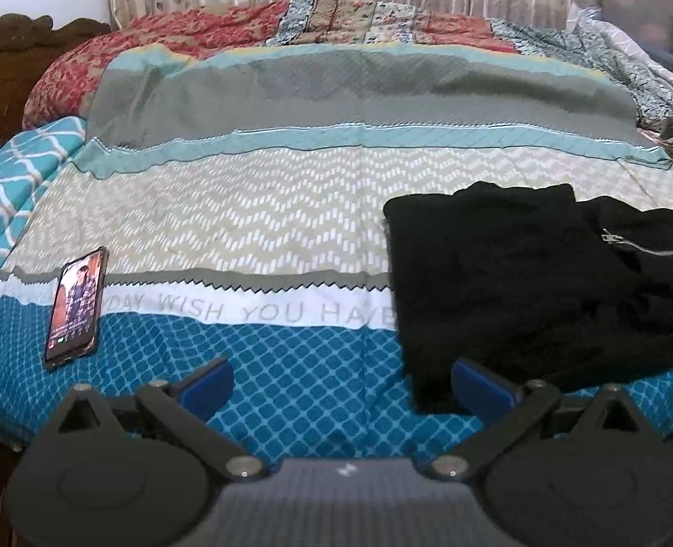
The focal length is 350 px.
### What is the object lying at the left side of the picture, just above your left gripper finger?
A phone with its screen on

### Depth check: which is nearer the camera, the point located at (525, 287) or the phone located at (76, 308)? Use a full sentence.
Between the point located at (525, 287) and the phone located at (76, 308), the lens is nearest to the point located at (525, 287).

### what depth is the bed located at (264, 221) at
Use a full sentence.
The bed located at (264, 221) appears at a camera distance of 38.8 cm.

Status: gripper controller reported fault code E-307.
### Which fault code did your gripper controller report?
My gripper controller reported fault code E-307.

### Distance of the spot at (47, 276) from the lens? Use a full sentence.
Looking through the camera, the spot at (47, 276) is about 36.2 cm away.

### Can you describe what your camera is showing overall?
I see a bed covered with a patterned sheet in blue, white, beige and grey, with red floral fabric and other patterned cloth at the far end. A folded black garment with a zipper lies on the right, and a phone with its screen lit rests on the left. My two gripper fingers with blue pads are at the bottom of the view.

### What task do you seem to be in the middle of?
I seem to be folding or handling a piece of clothing on a bed.

